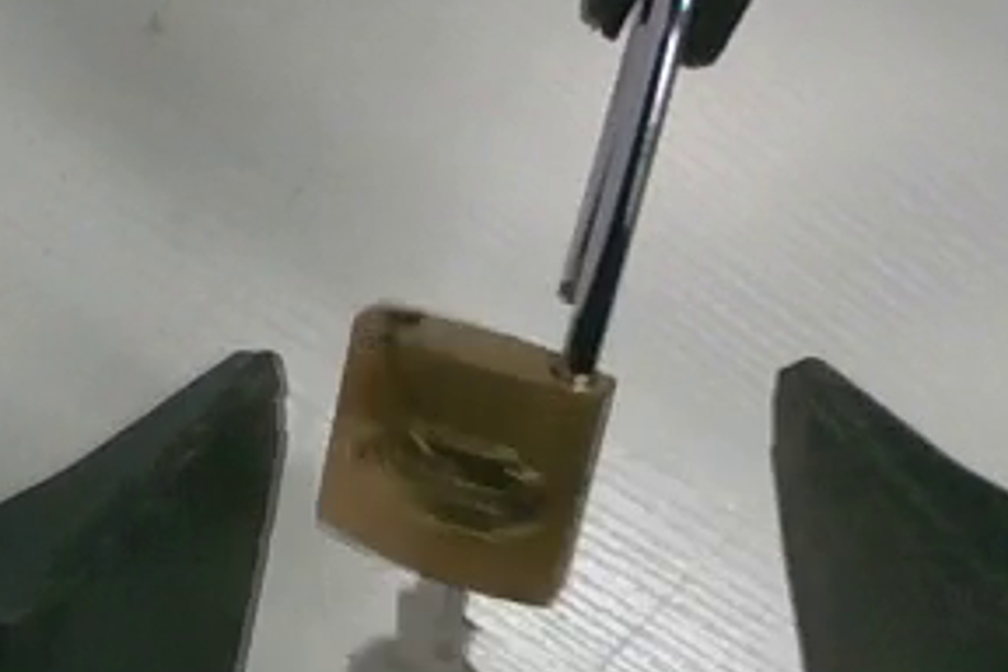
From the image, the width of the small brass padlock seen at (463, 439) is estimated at 2.9cm.
